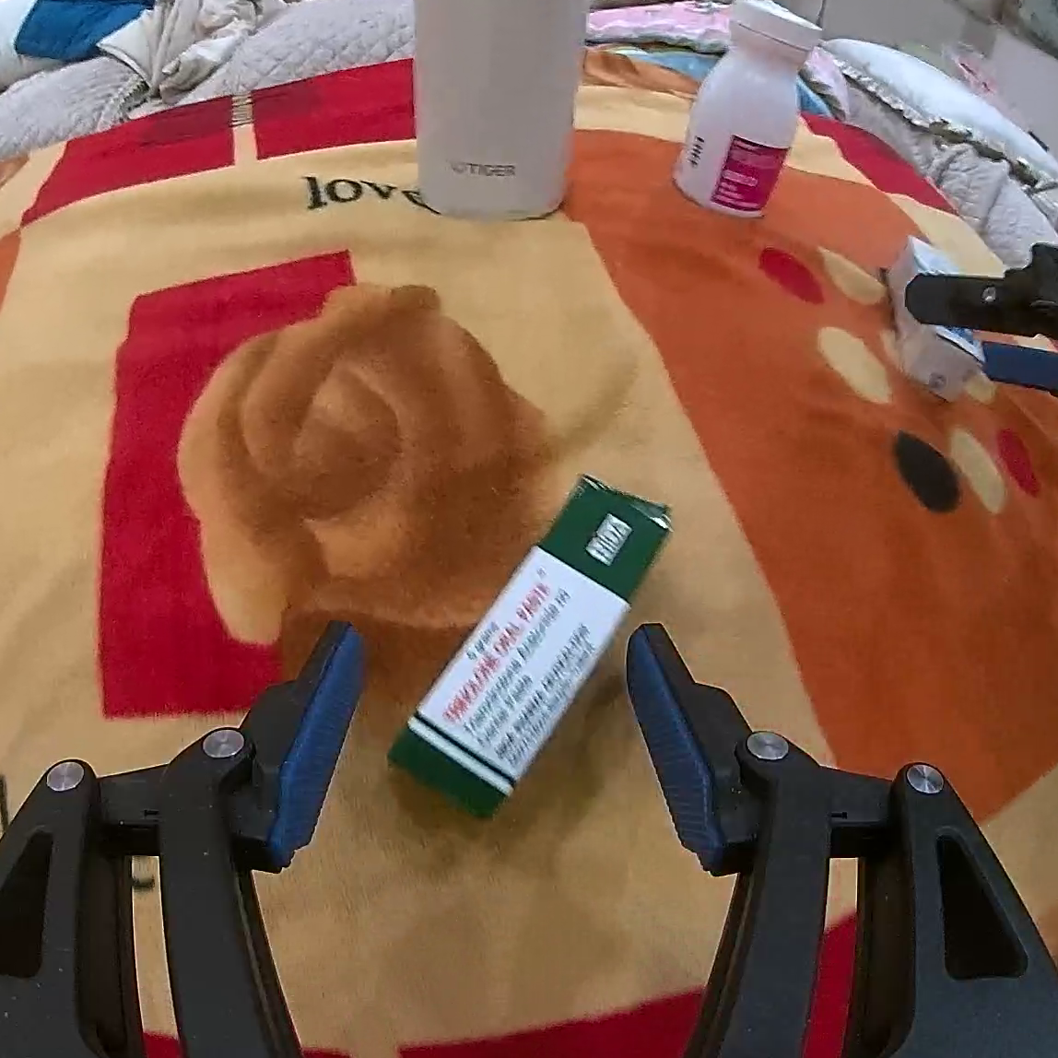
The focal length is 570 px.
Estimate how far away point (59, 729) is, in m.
0.107
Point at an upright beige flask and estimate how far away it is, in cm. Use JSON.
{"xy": [496, 64], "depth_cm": 15.1}
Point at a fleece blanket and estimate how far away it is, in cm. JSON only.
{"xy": [41, 468], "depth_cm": 14.0}
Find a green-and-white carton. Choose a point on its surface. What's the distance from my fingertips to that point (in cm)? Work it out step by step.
Where the fingertips would meet: pixel (493, 648), depth ≈ 13.1 cm
Green-and-white carton: pixel (534, 640), depth ≈ 10.9 cm
Ahead = object depth − fingertip depth = 10.9 − 13.1 = -2.2 cm
Right of the fingertips ≈ 0.8 cm
Down from the fingertips ≈ -0.7 cm
Total distance = √(ahead² + right² + down²) = √((-2.2)² + 0.8² + (-0.7)²) = 2.4 cm
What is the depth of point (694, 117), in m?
0.207
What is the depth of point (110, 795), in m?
0.065
